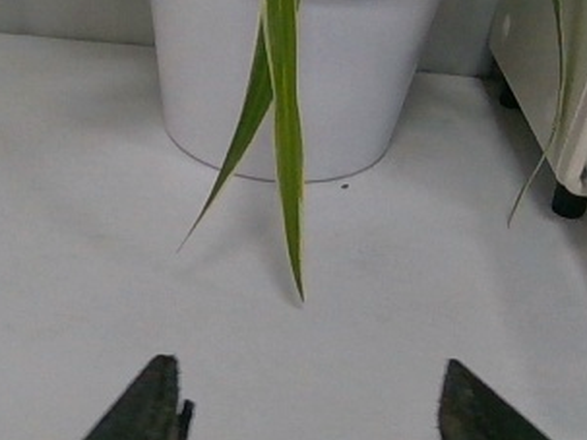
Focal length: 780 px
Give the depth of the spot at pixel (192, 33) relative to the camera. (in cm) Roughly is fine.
roughly 40 centimetres
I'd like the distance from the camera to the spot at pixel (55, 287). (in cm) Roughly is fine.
roughly 34 centimetres
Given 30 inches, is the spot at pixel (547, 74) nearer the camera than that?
yes
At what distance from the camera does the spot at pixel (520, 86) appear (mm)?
roughly 488 millimetres
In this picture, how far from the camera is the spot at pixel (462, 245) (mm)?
roughly 404 millimetres
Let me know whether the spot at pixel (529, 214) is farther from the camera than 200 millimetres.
yes
